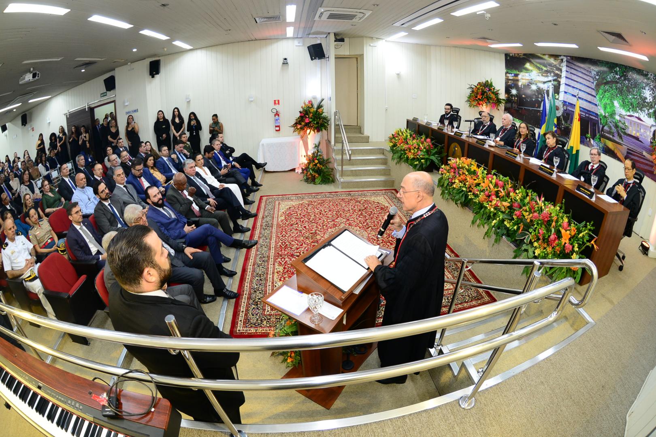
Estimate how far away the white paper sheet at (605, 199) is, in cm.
352.1
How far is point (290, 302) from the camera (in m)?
2.244
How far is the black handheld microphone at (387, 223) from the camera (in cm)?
287.9
